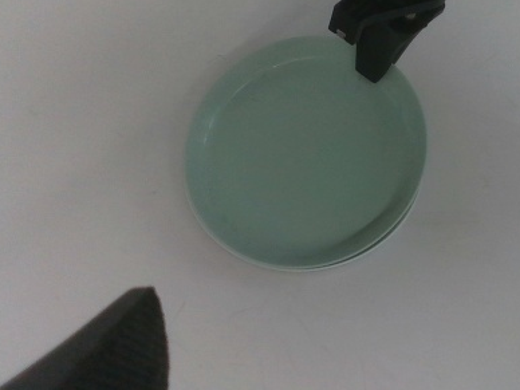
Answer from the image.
how far to the green bowl located at 304,150 from the fingertips
Tell me briefly. -> About 37.2 centimeters.
